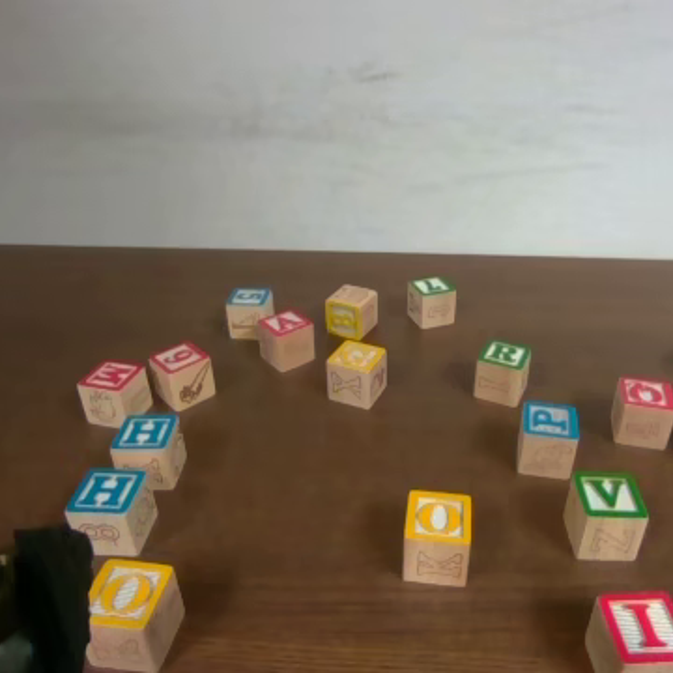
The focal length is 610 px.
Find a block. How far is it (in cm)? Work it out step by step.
Position in the image: (436, 558)
Opposite edges: (433, 582), (442, 494)
Size in pixels = √((442 − 433)² + (582 − 494)²) = 88 px
Actual size ≈ 4.1 cm
Distance = focal length × actual size ÷ size in pixels = 610 × 4.1 ÷ 88 = 28.4 cm
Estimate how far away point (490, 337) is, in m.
0.488
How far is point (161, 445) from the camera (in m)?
0.331
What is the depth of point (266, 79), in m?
0.550
